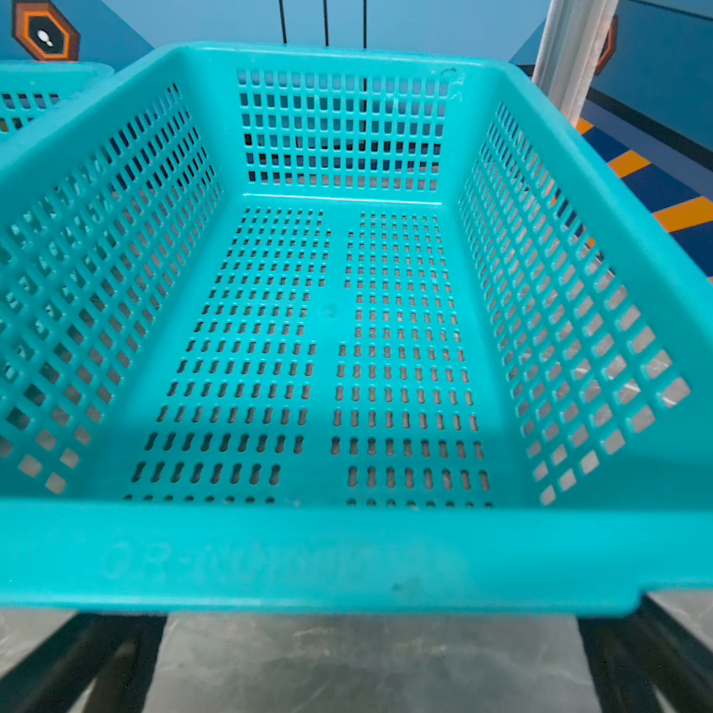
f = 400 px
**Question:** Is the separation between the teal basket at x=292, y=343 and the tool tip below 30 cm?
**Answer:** Yes.

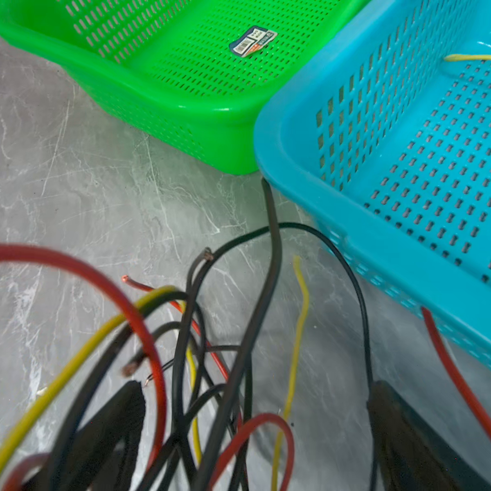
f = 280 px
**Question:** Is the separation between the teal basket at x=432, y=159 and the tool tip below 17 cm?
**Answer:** No.

